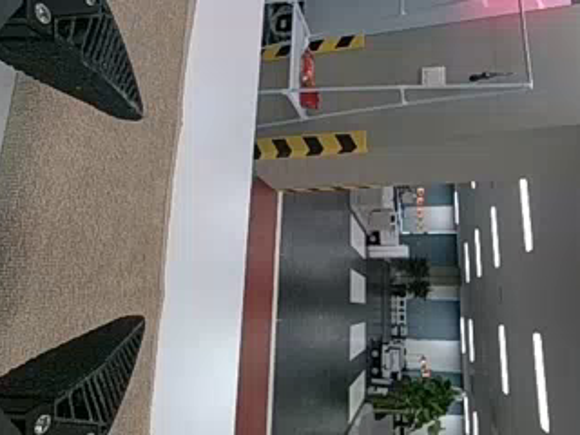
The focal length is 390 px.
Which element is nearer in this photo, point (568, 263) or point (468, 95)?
point (468, 95)

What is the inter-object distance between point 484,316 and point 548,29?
877.0 cm

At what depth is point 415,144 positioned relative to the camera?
82.28 inches

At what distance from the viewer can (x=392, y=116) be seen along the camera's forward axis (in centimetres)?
210.0

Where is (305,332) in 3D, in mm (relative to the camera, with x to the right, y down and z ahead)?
(159, 1168, 3995)

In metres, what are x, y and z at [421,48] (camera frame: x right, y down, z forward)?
(0.730, -0.942, 2.154)

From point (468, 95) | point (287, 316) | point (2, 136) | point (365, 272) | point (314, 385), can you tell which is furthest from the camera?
point (365, 272)

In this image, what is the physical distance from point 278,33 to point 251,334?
1.997m

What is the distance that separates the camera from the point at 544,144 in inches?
79.91

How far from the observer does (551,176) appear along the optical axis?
2.463m

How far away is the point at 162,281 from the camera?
1.181 ft

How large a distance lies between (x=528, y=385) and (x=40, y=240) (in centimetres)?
724.5

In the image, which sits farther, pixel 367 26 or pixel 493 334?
pixel 493 334

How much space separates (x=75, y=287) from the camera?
27.0cm

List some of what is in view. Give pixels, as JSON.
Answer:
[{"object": "towel", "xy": [82, 200]}]

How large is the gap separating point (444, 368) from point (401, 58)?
13.711 m

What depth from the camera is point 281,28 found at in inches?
97.01

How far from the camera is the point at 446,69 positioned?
207.7 centimetres
